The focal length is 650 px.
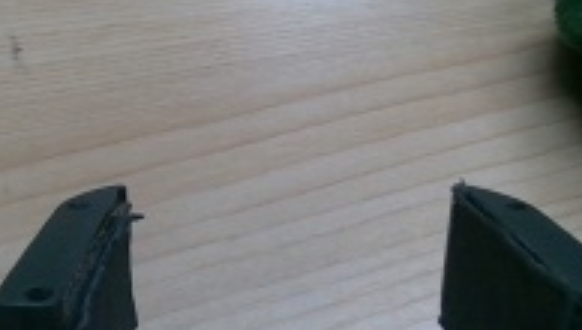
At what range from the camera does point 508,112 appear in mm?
215

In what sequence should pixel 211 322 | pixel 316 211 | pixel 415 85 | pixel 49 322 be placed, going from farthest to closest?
pixel 415 85 → pixel 316 211 → pixel 211 322 → pixel 49 322

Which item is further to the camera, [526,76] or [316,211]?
[526,76]

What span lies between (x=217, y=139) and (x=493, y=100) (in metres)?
0.092

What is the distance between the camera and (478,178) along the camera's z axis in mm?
197

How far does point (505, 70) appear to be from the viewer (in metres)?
0.227

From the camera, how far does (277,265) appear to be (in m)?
0.166

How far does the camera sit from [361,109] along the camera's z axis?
0.204 meters

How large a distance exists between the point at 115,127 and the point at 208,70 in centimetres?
3.6

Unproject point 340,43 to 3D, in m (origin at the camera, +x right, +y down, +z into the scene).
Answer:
(0.015, -0.040, 0.219)

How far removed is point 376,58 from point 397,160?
0.041 m

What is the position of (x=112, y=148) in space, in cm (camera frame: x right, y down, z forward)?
(-4.9, -0.5, 17.6)

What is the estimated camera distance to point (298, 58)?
211 mm

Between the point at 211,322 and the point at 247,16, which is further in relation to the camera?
the point at 247,16

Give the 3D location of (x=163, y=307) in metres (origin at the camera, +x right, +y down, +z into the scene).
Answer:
(-0.031, 0.034, 0.153)

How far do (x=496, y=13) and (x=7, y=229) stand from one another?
0.182m

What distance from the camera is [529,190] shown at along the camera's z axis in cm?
19.8

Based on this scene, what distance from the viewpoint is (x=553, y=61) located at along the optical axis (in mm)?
234

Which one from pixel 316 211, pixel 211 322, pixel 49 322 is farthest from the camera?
pixel 316 211

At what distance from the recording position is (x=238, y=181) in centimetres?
17.9

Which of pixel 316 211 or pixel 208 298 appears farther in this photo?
pixel 316 211

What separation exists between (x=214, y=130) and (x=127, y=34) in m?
0.045
